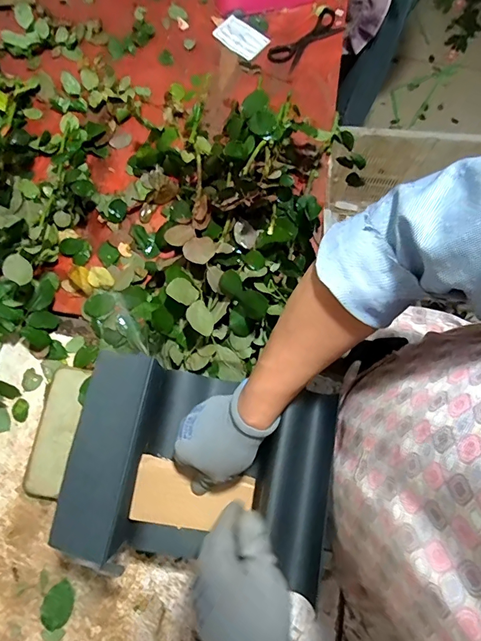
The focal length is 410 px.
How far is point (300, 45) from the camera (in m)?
0.779
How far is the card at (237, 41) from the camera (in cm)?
79.1
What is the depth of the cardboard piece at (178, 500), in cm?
48.1
